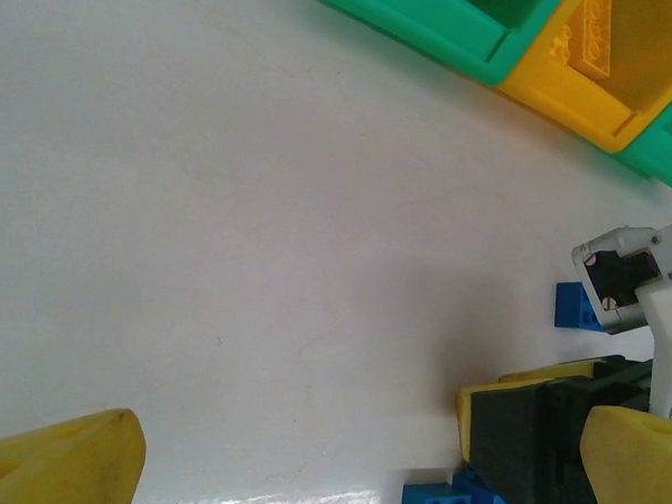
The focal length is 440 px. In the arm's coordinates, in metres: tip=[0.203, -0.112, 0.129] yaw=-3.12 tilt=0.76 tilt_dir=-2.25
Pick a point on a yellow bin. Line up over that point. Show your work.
Yellow bin: at (608, 61)
Going straight down, the gripper lands at: (221, 372)
Error right in the image ≈ 0.266 m
Error up in the image ≈ 0.206 m
Image right, in the arm's axes = (cos(yaw), sin(yaw)) = (cos(-3.12), sin(-3.12)) = (-1.000, -0.022)
Image up, in the arm's axes = (-sin(yaw), cos(yaw)) = (0.022, -1.000)
Move = error right · image right + error up · image up = 0.266 · (-1.000, -0.022) + 0.206 · (0.022, -1.000) = (-0.261, -0.212) m
New position = tip + move = (0.203, -0.112) + (-0.261, -0.212) = (-0.058, -0.324) m
Distance to move = √((-0.261)² + (-0.212)²) = 0.336 m
Lined up before the move (within 0.02 m)? 0.336 ≥ 0.02, so no
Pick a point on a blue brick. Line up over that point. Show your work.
Blue brick: at (574, 309)
Going straight down, the gripper lands at: (221, 372)
Error right in the image ≈ 0.231 m
Error up in the image ≈ 0.026 m
Image right, in the arm's axes = (cos(yaw), sin(yaw)) = (cos(-3.12), sin(-3.12)) = (-1.000, -0.022)
Image up, in the arm's axes = (-sin(yaw), cos(yaw)) = (0.022, -1.000)
Move = error right · image right + error up · image up = 0.231 · (-1.000, -0.022) + 0.026 · (0.022, -1.000) = (-0.230, -0.031) m
New position = tip + move = (0.203, -0.112) + (-0.230, -0.031) = (-0.027, -0.143) m
Distance to move = √((-0.230)² + (-0.031)²) = 0.232 m
Lined up before the move (within 0.02 m)? 0.232 ≥ 0.02, so no
